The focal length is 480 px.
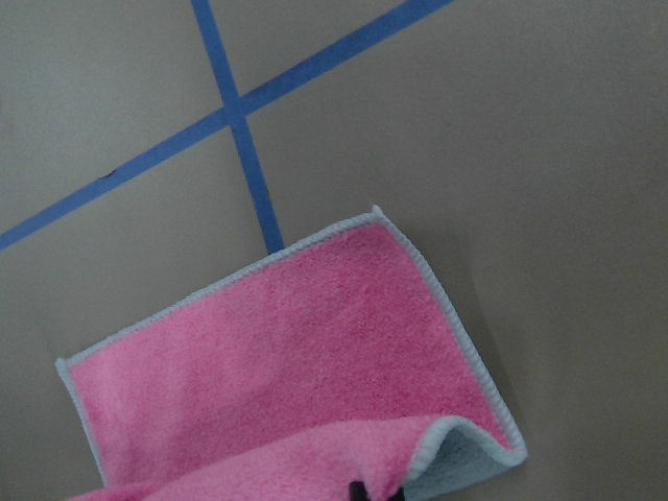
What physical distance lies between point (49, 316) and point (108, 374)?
2.47 inches

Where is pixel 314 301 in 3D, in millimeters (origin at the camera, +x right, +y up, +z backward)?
(-9, -25, -225)

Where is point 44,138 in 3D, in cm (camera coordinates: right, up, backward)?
(-18.4, 7.0, -30.6)

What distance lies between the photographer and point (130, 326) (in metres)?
0.280

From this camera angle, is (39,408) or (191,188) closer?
(191,188)

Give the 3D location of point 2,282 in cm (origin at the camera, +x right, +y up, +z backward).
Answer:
(-22.8, -2.3, -33.0)

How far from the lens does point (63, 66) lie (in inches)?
11.63

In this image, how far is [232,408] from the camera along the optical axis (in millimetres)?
249

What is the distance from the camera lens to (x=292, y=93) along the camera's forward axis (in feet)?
0.753

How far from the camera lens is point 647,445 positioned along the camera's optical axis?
17.5cm

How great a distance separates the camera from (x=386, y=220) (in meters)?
0.207

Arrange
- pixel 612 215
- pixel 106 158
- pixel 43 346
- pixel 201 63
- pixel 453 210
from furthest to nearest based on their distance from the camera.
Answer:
pixel 43 346
pixel 106 158
pixel 201 63
pixel 453 210
pixel 612 215

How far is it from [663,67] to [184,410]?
26.7 cm

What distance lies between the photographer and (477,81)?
0.639 ft

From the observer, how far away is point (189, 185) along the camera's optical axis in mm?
258

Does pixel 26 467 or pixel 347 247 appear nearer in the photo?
pixel 347 247

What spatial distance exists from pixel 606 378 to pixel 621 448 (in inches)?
1.04

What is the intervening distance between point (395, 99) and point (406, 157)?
0.084ft

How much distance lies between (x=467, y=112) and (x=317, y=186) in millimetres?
73

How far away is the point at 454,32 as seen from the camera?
198mm

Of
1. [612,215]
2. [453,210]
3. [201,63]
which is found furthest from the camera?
[201,63]

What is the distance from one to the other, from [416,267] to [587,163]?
0.249ft

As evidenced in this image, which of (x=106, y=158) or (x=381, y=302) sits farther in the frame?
(x=106, y=158)
